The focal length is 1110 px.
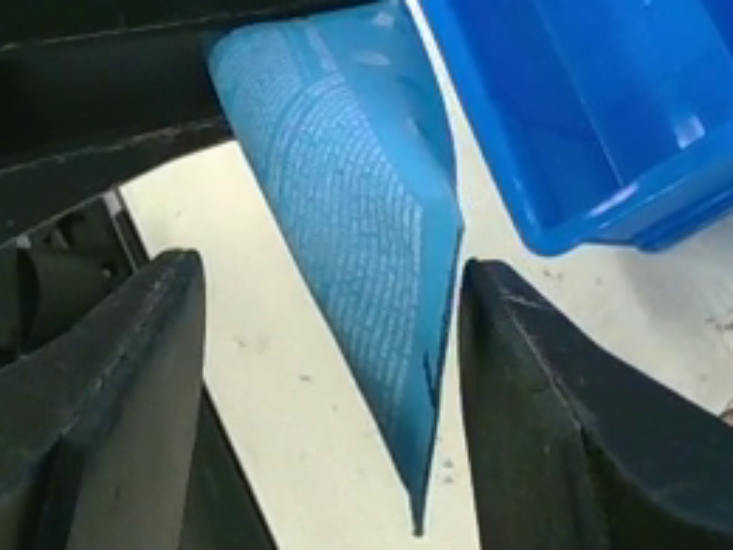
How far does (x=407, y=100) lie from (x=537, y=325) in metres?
0.047

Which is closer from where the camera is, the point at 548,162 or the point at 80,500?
the point at 80,500

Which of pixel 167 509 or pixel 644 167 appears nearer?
pixel 167 509

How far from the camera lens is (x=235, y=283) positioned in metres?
0.627

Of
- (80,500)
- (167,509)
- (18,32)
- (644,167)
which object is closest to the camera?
(80,500)

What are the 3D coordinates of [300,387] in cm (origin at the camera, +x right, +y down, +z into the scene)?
(-3.5, 5.8, 59.2)

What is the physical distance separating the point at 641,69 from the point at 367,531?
259 mm

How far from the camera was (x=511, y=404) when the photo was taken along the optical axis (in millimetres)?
103

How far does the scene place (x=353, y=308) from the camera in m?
0.139

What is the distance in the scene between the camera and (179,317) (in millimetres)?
126

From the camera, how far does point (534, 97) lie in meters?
0.453

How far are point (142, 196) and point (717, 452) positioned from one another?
2.057ft

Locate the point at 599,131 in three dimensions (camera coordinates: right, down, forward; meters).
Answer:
(0.100, -0.062, 0.477)

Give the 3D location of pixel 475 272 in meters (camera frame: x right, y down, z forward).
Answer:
(0.013, -0.001, 0.135)

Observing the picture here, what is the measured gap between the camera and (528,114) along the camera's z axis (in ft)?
1.440

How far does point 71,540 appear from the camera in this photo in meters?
0.080

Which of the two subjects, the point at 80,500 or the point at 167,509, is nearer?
the point at 80,500

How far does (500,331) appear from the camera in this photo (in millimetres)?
112

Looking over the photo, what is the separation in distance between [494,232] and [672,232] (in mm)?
93

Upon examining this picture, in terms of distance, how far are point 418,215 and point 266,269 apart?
49.0 cm

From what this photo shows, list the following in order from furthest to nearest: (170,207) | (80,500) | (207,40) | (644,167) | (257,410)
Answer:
1. (170,207)
2. (257,410)
3. (644,167)
4. (207,40)
5. (80,500)

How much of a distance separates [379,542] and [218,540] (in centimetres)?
11.2

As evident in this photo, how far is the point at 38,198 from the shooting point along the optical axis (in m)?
0.181
